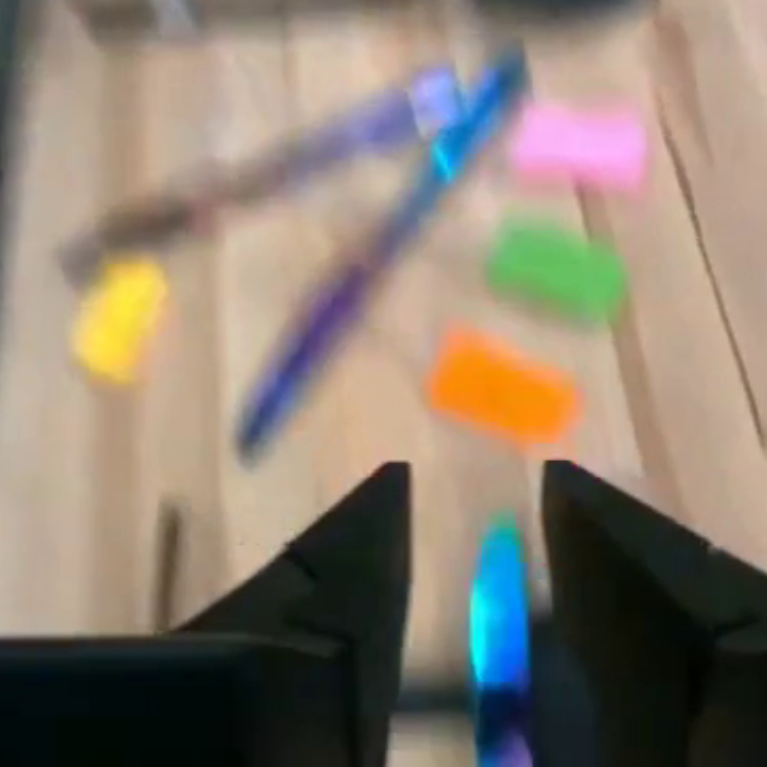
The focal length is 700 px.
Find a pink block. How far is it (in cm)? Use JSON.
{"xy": [584, 148], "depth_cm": 31.3}
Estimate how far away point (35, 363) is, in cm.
35.9
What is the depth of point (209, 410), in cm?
32.4
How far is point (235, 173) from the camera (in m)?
0.366
